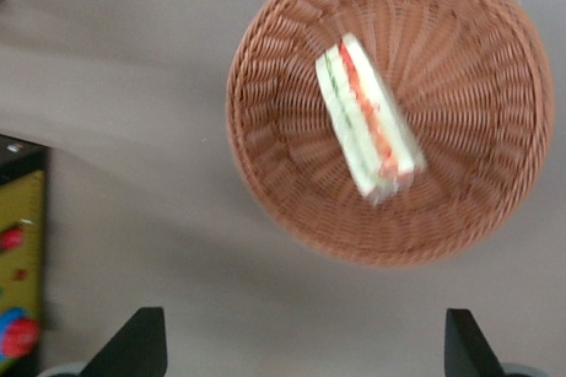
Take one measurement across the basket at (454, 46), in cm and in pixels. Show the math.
True span ~ 29.0 cm
Edge pixels: (227, 106), (553, 106)
Span in the image = 553 - 227 = 326 px
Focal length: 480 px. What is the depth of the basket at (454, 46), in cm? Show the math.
Depth = focal length * true span / span in the image = 480 * 29.0 / 326 = 42.7 cm
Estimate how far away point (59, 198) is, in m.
0.54
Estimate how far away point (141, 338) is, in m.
0.13
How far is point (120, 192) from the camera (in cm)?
53.6
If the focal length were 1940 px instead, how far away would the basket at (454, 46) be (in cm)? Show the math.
Depth = focal length * true span / span in the image = 1940 * 29.0 / 326 = 172.6 cm
